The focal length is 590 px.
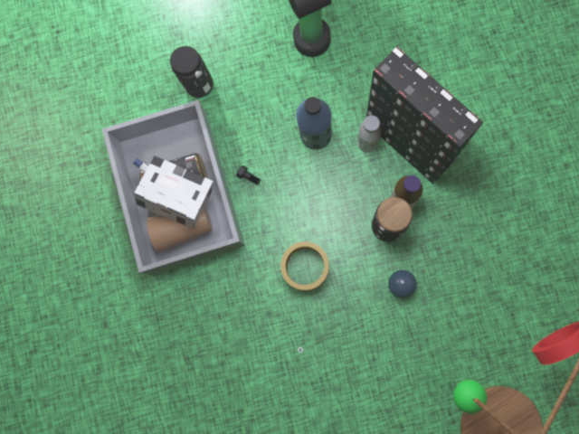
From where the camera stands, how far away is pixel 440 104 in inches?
37.16

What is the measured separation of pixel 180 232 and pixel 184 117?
24.9 centimetres

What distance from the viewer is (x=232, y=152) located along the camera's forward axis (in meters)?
1.24

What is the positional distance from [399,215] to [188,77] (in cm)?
49.2

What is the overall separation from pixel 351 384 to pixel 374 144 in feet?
1.57

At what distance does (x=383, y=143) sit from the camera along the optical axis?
48.09 inches

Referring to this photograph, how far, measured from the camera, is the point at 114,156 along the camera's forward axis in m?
1.19

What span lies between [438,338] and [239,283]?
414mm

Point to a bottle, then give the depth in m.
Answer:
(369,134), 1.115 m

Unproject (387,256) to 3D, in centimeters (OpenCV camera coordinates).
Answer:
(20.0, 8.0, 118.2)

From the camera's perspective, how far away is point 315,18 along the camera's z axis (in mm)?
1135

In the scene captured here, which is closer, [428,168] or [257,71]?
[428,168]

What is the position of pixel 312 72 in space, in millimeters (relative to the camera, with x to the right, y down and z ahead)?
(50, -311, 1259)

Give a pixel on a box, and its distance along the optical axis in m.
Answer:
(419, 115), 0.959 m

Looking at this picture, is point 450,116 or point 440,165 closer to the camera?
point 450,116

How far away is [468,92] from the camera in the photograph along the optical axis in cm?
122.5

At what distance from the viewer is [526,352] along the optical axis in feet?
3.70

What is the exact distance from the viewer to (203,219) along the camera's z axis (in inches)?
45.60

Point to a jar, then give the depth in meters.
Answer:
[191, 71], 1.144 meters

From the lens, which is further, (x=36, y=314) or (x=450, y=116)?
(x=36, y=314)
